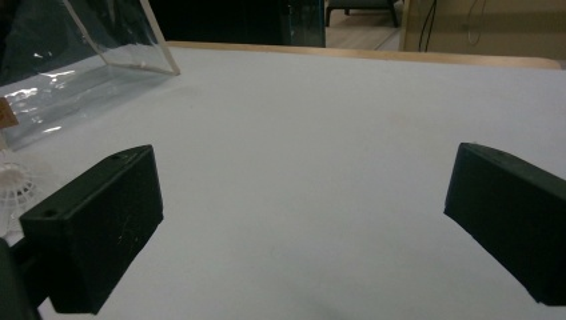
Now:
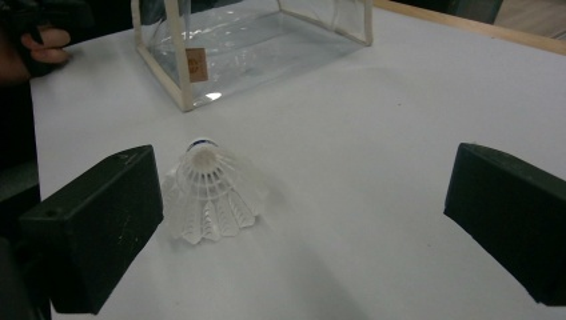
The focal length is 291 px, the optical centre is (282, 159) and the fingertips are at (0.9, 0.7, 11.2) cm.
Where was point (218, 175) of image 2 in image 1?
[29, 189]
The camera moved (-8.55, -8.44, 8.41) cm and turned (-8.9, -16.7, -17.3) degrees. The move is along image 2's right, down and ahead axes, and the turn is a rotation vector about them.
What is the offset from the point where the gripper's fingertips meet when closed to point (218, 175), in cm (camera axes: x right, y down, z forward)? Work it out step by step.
In image 1: (29, 189)
Lens distortion: small
Without the rotation = (29, 189) rotated by (8.9, 16.7, 17.3) degrees = (156, 90)
Disparity in y = 90 - 175 = -85 px
Pixels from centre = 90 - 159 = -69 px
Depth = (focal length * move down - pixels from centre * move ahead) / disparity = (291 * (-8.44) - (-69) * 8.41) / (-85) = (-2456.04 - (-580.29)) / (-85) = -1875.75 / (-85) = 22.1 cm
Right of the camera = (x - centre x) * depth / focal length = (218 - 282) * 22.1 / 291 = -4.9 cm
Down from the camera = (y - centre y) * depth / focal length = (175 - 159) * 22.1 / 291 = 1.2 cm
Offset = (right, down, depth) - fingertips = (-4.9, 1.2, 22.1) - (0.9, 0.7, 11.2) = (-5.8, 0.5, 10.9) cm
Would closing now pinch that exact spot? no
